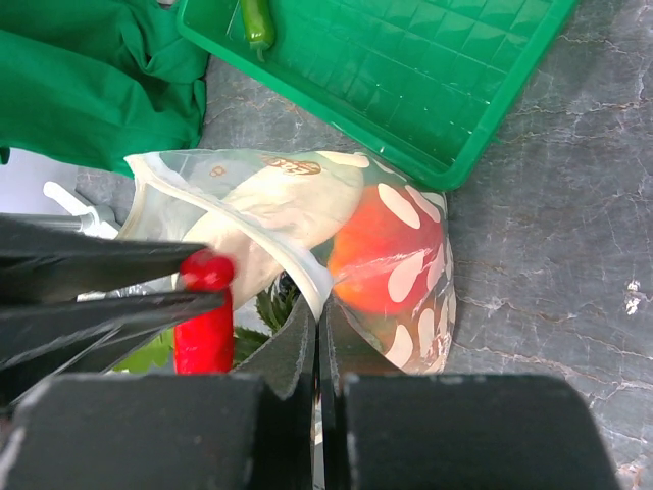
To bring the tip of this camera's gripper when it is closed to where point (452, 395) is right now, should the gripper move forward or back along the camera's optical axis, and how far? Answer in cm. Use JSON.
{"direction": "back", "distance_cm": 11.6}

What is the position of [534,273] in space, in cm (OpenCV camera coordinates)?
(16.1, 2.1, 30.4)

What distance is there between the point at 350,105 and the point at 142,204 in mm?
264

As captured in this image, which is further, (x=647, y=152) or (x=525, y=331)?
(x=525, y=331)

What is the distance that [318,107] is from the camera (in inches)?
13.29

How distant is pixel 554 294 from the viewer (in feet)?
0.98

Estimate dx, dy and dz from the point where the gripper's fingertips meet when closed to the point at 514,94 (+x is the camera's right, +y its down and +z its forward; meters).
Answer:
(0.122, -0.117, 0.102)

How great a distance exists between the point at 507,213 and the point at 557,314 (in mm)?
84

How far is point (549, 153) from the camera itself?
0.968 feet

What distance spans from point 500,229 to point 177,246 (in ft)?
0.84

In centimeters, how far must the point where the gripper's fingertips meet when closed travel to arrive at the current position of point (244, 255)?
3.9

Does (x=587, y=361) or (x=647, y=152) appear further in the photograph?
(x=587, y=361)

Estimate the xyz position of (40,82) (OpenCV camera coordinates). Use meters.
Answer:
(-0.307, -0.177, 0.426)

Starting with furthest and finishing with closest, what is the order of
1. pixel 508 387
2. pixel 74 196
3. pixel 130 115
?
pixel 74 196
pixel 130 115
pixel 508 387

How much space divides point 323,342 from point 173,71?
1.628 feet

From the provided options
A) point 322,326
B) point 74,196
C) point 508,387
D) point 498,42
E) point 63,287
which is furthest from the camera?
point 74,196

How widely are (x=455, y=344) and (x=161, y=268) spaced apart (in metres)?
0.27

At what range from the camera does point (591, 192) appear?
28.1cm

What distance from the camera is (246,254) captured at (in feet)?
0.54

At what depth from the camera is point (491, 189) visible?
0.32 metres

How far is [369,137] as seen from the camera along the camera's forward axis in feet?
1.02

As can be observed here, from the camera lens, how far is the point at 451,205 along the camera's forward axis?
1.110 ft

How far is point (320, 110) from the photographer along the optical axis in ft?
1.11

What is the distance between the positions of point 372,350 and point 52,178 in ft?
2.89

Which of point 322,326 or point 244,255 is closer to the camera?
point 322,326

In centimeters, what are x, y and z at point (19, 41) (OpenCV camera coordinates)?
(-31.0, -20.9, 40.3)

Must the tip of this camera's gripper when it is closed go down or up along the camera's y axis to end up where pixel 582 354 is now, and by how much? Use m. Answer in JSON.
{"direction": "down", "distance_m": 0.059}
